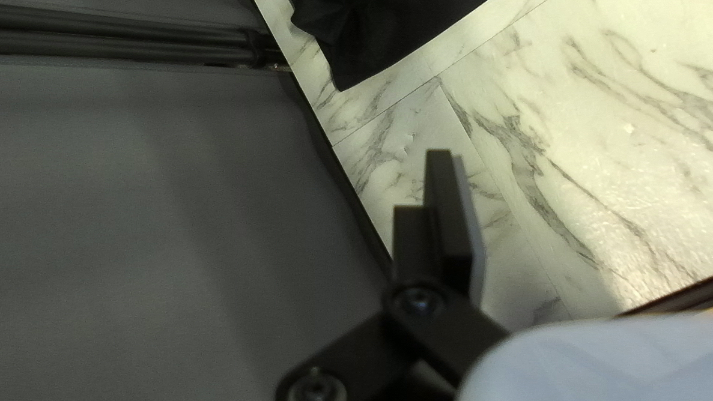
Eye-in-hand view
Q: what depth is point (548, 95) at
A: 64.9 centimetres
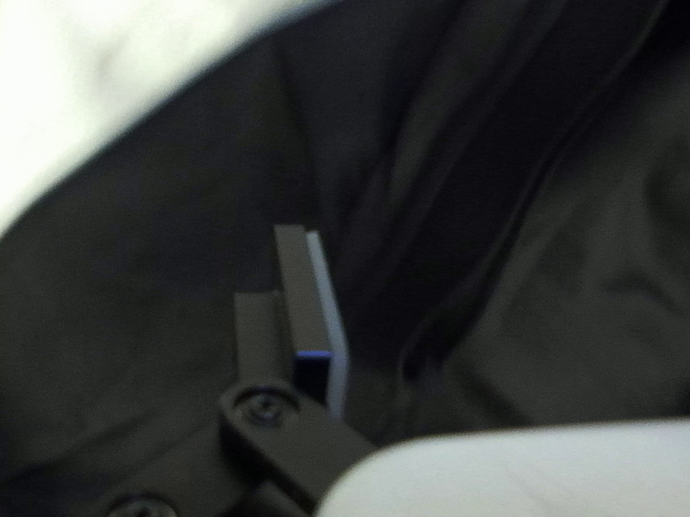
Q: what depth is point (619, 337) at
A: 27.3 centimetres
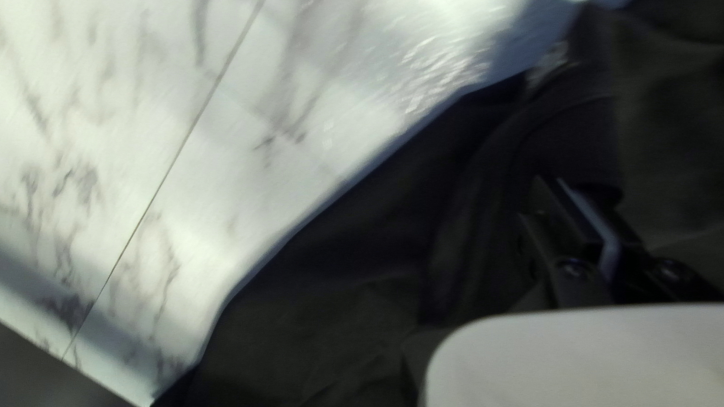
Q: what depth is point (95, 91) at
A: 29.2 centimetres
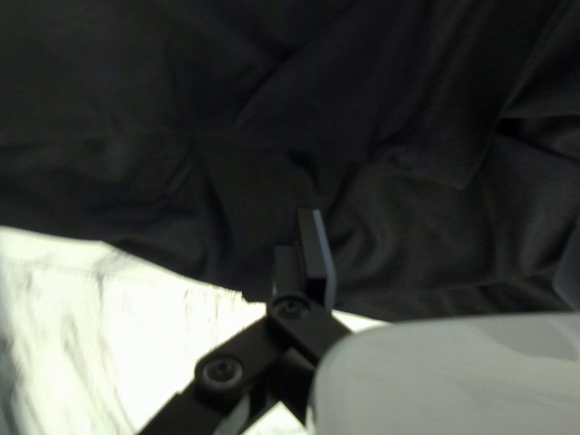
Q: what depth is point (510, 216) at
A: 21.1 centimetres
